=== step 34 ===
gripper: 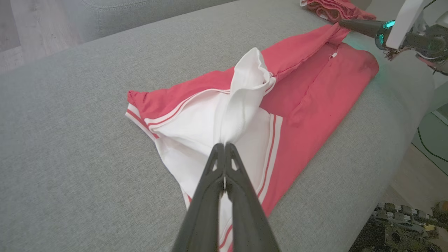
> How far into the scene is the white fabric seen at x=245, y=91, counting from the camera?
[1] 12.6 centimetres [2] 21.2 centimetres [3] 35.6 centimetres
1
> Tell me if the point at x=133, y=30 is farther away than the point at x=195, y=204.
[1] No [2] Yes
2
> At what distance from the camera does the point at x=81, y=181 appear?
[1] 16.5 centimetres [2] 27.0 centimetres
1
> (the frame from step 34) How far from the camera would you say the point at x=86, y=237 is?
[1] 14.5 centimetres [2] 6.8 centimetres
1
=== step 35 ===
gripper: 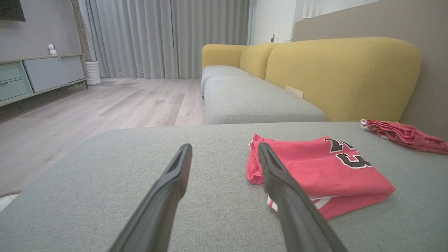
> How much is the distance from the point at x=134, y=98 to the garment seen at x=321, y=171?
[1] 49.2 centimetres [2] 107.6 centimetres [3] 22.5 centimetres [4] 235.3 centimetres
4
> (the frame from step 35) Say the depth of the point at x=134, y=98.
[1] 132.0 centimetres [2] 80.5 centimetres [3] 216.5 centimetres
3
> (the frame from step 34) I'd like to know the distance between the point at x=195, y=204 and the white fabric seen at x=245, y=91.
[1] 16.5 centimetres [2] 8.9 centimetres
2
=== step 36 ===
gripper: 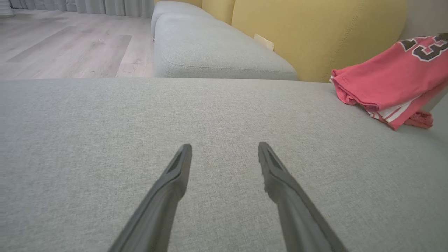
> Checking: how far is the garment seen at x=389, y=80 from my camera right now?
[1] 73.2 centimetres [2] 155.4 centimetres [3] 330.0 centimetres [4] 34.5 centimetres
4
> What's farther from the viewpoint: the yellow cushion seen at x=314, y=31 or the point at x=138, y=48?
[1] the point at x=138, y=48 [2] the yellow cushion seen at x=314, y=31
1
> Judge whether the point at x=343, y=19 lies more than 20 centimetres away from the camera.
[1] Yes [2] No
1
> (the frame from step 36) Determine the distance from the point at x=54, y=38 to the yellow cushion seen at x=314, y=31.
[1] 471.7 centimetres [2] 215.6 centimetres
2
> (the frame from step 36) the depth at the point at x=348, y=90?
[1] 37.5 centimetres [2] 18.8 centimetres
1
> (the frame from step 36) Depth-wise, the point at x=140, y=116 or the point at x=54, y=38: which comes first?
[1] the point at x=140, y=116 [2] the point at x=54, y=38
1
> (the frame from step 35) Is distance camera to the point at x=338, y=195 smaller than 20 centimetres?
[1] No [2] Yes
1
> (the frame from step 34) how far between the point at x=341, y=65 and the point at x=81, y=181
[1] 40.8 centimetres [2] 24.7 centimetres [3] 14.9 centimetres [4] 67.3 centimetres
1
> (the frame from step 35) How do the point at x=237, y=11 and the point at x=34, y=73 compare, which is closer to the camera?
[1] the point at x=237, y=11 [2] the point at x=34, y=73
2
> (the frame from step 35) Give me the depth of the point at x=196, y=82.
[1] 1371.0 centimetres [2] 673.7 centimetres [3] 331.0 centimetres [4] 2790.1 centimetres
3
